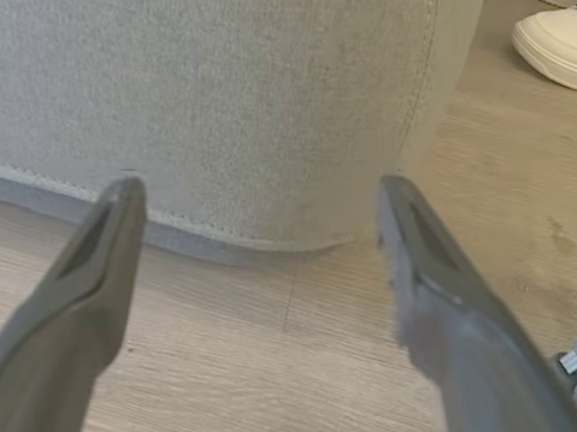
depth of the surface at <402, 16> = 256 mm
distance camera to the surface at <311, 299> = 494 mm
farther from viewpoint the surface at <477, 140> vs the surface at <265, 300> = The surface at <477, 140>
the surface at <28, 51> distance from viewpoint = 279 mm
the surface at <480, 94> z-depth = 713 mm
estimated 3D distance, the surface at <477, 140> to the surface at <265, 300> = 325 mm
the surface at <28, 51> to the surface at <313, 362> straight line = 302 mm
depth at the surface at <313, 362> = 464 mm
